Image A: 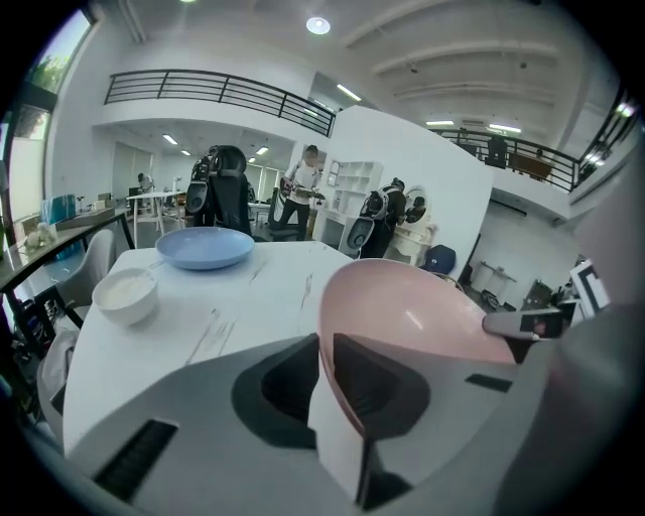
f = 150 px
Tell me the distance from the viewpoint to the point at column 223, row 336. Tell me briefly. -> 0.16 meters.
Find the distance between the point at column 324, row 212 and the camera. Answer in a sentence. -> I'd say 3.12 meters.
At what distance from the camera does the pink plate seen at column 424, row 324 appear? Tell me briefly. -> Roughly 0.15 meters.
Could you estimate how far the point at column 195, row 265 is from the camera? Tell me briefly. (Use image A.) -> About 0.24 meters from the camera.
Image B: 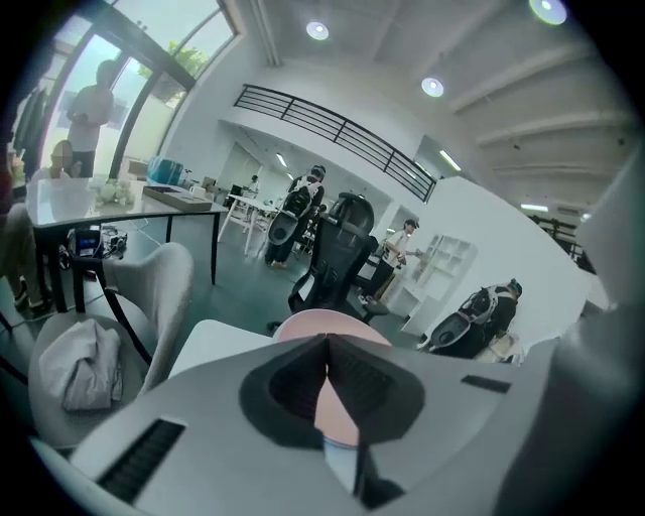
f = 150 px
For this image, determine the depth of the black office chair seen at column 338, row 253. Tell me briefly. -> Looks like 0.81 meters.
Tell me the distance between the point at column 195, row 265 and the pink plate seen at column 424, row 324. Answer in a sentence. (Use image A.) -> I get 0.38 meters.
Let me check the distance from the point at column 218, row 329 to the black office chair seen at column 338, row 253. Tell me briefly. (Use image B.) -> About 0.68 meters apart.
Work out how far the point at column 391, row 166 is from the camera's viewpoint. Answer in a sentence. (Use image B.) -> The camera is 3.54 meters from the point at column 391, row 166.
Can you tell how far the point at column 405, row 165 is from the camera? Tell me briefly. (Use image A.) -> Approximately 2.17 meters.
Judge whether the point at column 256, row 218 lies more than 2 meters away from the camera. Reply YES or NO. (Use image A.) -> YES
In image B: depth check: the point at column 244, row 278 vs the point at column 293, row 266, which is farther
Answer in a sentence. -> The point at column 293, row 266 is more distant.
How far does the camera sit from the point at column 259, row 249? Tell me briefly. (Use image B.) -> 2.56 meters.
